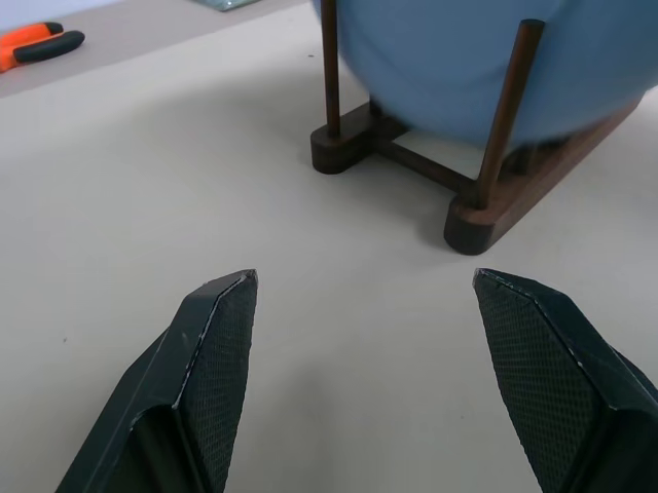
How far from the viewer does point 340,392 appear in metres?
0.130

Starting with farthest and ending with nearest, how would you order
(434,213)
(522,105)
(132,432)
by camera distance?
1. (434,213)
2. (522,105)
3. (132,432)

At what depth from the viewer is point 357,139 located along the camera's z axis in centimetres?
23.3

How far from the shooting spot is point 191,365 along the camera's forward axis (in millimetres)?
63

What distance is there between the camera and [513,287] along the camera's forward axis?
0.084 m

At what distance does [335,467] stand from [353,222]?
121 mm

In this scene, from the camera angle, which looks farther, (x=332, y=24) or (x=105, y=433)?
(x=332, y=24)

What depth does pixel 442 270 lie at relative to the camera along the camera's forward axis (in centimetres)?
18.2

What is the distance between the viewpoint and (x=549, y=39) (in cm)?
12.9

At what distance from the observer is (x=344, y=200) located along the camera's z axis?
22.0 cm

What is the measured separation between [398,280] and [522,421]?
10.0 centimetres

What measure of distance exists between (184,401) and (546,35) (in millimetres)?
146

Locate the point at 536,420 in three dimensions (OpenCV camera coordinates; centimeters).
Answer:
(3.8, 3.2, 7.4)

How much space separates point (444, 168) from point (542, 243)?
6.0cm

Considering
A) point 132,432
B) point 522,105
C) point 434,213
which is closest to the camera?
point 132,432

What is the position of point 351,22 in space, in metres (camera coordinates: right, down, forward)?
(0.010, -0.101, 0.179)

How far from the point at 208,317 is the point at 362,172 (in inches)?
7.12

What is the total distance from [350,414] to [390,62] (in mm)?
146

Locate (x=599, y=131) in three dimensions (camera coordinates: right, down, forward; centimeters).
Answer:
(16.1, -6.9, 23.8)

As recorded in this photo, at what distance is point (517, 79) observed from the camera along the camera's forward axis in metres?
0.137

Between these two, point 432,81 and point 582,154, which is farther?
point 582,154

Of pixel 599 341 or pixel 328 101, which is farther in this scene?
pixel 328 101

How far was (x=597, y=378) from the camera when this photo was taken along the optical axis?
0.061 m
